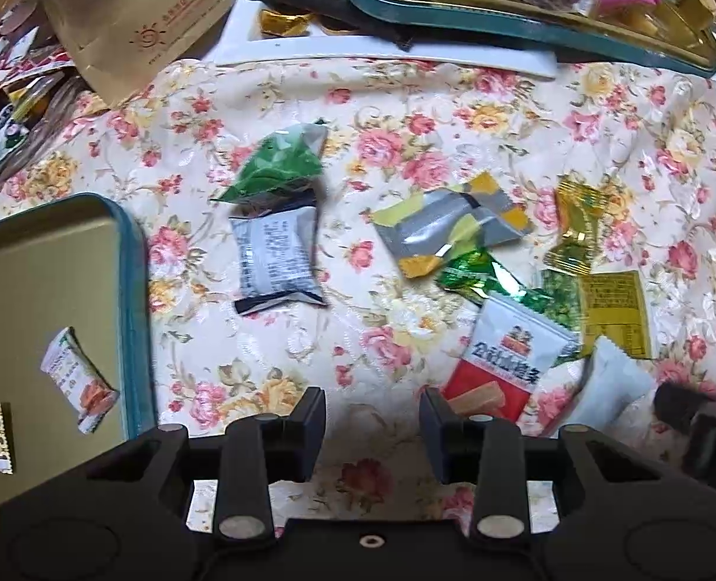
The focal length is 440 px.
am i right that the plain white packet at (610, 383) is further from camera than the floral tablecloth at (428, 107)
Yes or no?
No.
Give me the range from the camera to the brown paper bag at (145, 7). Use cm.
Approx. 22.2 cm.
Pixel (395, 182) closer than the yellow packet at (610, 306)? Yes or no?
No.
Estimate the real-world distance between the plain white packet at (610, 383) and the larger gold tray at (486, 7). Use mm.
Approx. 219 mm.
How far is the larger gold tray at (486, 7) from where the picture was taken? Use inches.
Approx. 8.3 in.
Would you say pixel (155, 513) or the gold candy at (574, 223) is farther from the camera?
The gold candy at (574, 223).
